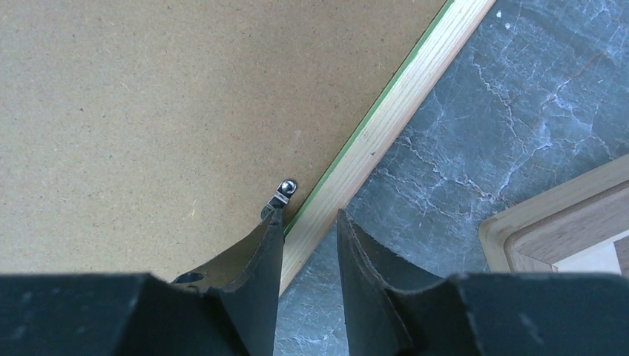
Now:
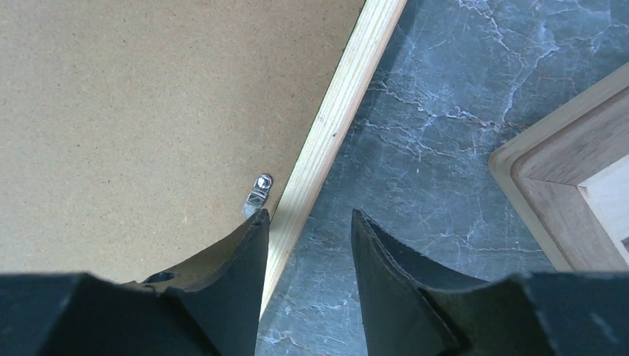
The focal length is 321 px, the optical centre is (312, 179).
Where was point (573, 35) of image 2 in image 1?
[564, 137]
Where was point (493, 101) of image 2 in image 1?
[495, 176]
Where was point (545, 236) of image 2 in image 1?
hidden
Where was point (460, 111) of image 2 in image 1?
[467, 179]
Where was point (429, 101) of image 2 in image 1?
[444, 164]
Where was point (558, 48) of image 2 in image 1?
[551, 144]
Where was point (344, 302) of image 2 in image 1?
[325, 337]
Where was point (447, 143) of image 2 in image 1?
[450, 205]
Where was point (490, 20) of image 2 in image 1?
[507, 108]
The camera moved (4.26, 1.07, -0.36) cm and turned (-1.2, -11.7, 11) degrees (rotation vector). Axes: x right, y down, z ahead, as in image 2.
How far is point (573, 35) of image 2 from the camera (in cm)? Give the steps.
Same point in image 1: (564, 137)
Lens distortion: small
Without the rotation = (564, 137) rotated by (1.2, 11.7, -11) degrees = (676, 55)
Shift in x = 676 − 573 = 103 px
Pixels from centre = 676 − 312 = 364 px
Depth = (focal length × move right − pixels from centre × move ahead) ÷ shift = (321 × 4.26 − 364 × (-0.36)) ÷ 103 = (1367.46 − (-131.04)) ÷ 103 = 1498.5 ÷ 103 = 14.5 cm
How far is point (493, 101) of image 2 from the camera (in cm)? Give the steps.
Same point in image 1: (495, 176)
Lens distortion: small
Without the rotation = (495, 176) rotated by (1.2, 11.7, -11) degrees = (589, 121)
Shift in x = 589 − 493 = 96 px
Pixels from centre = 589 − 312 = 277 px
Depth = (focal length × move right − pixels from centre × move ahead) ÷ shift = (321 × 4.26 − 277 × (-0.36)) ÷ 96 = (1367.46 − (-99.72)) ÷ 96 = 1467.18 ÷ 96 = 15.3 cm
